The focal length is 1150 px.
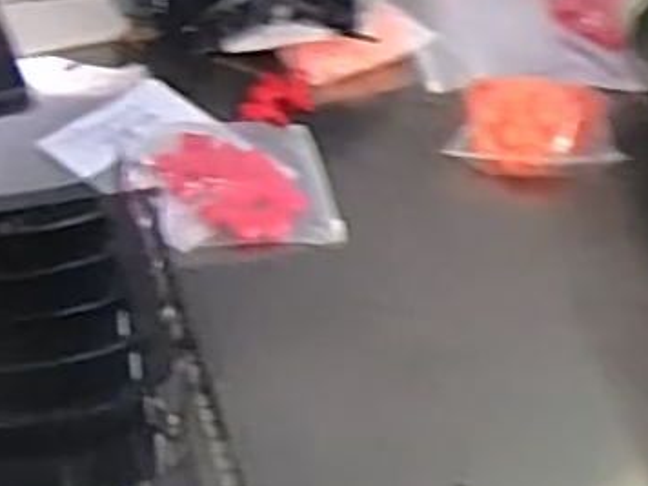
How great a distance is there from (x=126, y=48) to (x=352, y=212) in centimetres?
30.4

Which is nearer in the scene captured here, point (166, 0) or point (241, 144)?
point (241, 144)

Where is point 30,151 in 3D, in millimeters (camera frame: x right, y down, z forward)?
(-243, -75, 955)

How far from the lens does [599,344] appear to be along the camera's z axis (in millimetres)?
831

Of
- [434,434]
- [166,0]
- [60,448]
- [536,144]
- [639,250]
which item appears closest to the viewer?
[60,448]

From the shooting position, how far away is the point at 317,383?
0.807 meters

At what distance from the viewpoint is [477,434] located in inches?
30.66

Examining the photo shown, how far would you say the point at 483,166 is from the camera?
38.26 inches

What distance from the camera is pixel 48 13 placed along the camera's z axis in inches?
43.78

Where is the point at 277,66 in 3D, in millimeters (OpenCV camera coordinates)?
(-42, -161, 1048)

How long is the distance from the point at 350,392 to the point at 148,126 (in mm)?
314

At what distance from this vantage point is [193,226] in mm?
894

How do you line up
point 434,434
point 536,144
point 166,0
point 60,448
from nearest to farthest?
point 60,448 < point 434,434 < point 536,144 < point 166,0

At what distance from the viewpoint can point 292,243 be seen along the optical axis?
892mm

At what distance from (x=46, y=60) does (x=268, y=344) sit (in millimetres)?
427

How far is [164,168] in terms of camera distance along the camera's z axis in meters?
0.932

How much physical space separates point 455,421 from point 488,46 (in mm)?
461

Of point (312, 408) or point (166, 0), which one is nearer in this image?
point (312, 408)

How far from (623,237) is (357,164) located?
0.786 ft

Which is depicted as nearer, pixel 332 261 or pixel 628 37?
pixel 332 261

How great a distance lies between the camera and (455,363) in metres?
0.806

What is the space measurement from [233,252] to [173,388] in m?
0.196

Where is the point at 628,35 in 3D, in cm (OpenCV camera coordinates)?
(28.0, -19.1, 105.5)
